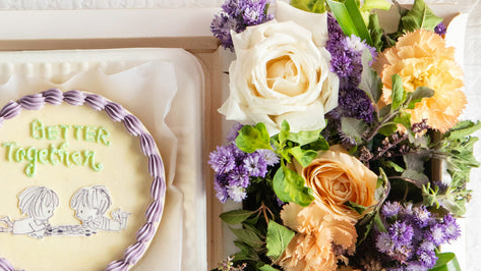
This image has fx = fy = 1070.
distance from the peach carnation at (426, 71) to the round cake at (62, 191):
207 millimeters
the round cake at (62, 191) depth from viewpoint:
592 millimeters
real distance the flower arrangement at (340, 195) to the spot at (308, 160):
24 millimeters
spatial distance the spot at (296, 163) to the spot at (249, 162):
27 millimeters
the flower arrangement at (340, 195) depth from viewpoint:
550 millimeters
